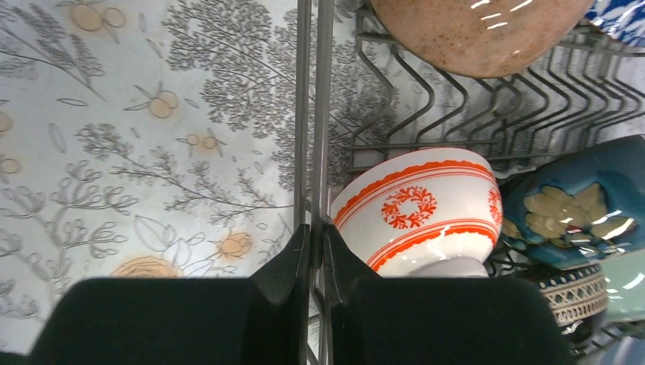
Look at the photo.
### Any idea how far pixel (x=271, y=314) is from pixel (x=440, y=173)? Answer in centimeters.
roughly 14.6 cm

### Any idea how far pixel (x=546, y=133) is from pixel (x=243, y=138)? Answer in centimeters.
roughly 27.7 cm

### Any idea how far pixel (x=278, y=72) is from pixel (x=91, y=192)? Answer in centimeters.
roughly 11.8 cm

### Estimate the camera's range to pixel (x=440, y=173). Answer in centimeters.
roughly 17.1 cm

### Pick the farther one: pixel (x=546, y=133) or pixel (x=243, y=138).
pixel (x=546, y=133)

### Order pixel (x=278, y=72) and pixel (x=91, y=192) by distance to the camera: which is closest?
pixel (x=91, y=192)

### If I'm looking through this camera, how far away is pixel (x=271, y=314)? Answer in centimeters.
roughly 4.4 cm

